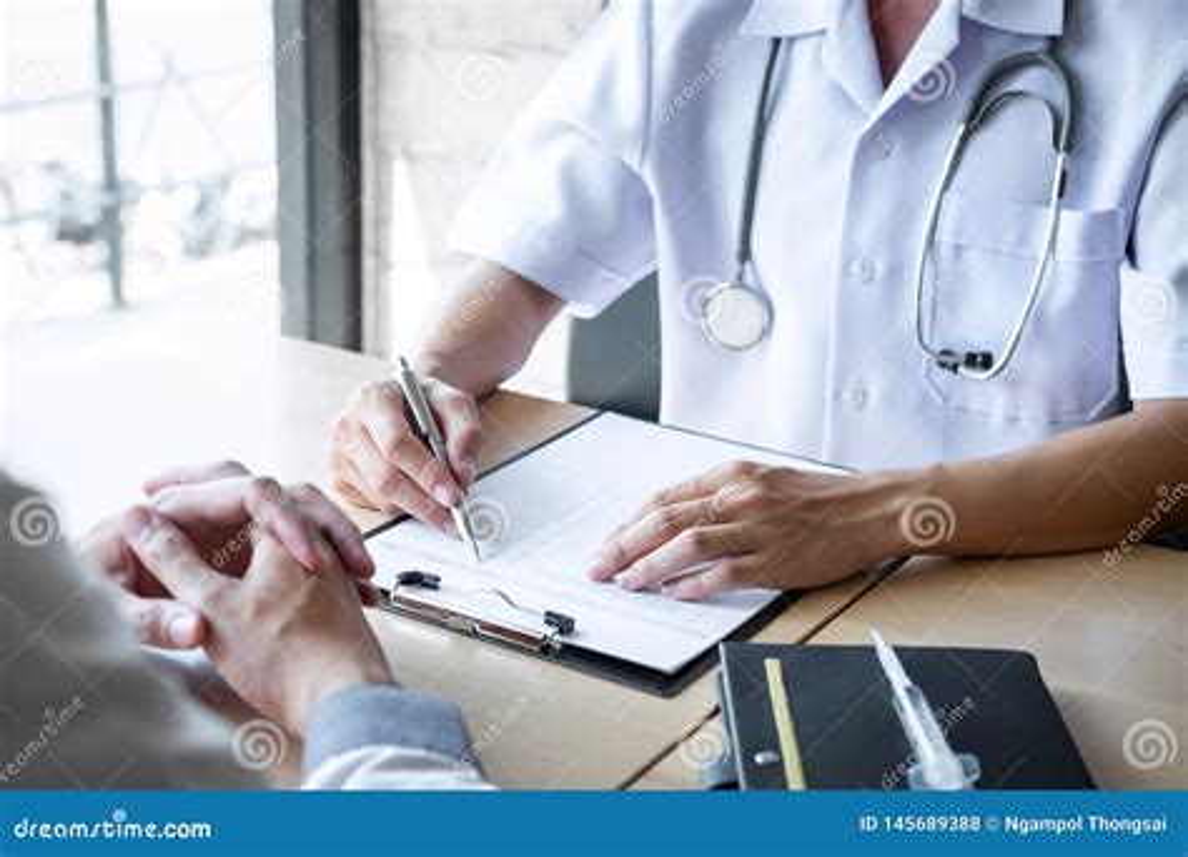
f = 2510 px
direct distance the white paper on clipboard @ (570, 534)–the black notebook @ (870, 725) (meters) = 0.3
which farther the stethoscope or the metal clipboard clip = stethoscope
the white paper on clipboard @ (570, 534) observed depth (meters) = 1.5
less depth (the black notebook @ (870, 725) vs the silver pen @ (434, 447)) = black notebook
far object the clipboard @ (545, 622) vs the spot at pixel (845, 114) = spot at pixel (845, 114)
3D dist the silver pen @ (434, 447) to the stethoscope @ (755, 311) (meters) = 0.4
